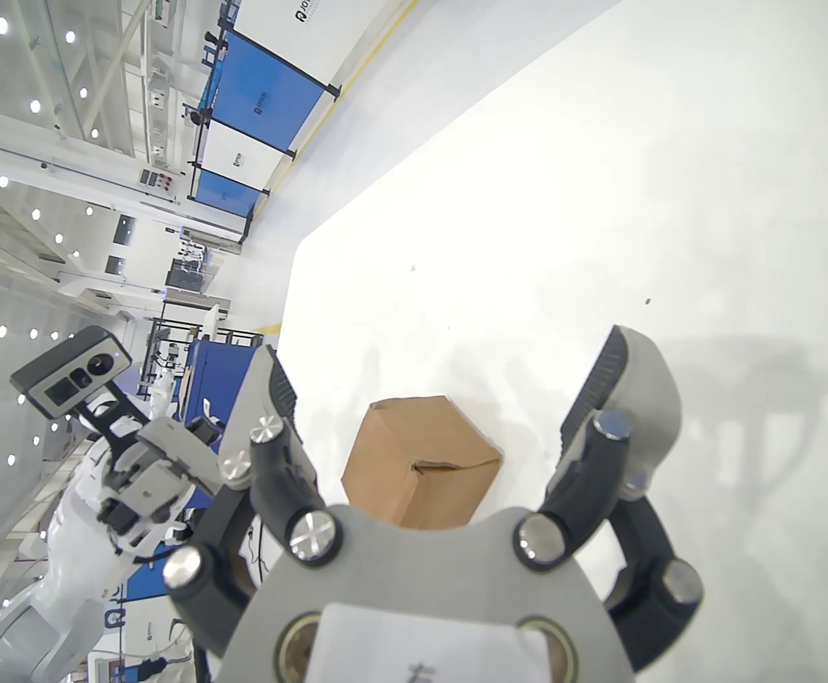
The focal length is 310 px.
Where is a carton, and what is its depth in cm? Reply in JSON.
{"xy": [420, 459], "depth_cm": 20.8}
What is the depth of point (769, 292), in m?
0.147
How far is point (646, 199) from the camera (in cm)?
20.0
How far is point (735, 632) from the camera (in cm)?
12.6
